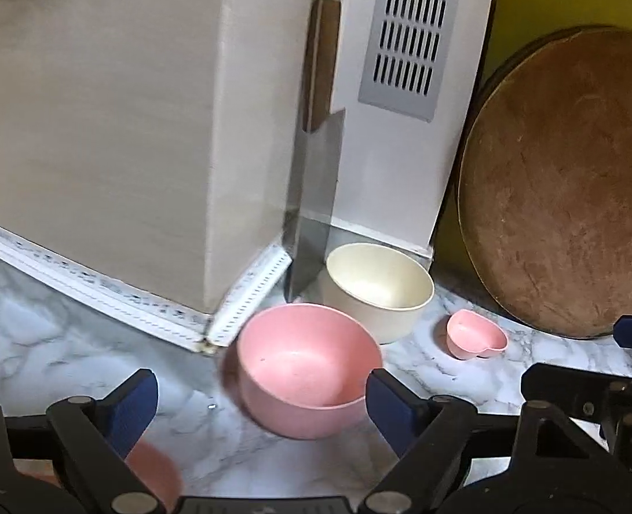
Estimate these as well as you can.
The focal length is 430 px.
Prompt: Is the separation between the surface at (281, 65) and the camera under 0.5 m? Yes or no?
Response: Yes.

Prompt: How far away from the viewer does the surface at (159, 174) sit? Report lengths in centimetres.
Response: 26.1 cm.

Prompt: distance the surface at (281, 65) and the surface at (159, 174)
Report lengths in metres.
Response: 0.120 m.

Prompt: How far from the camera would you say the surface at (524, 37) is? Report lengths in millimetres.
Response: 426 mm.

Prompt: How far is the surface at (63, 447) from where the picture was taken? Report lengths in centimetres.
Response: 6.9 cm.

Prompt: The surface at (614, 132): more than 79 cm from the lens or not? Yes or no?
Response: No.

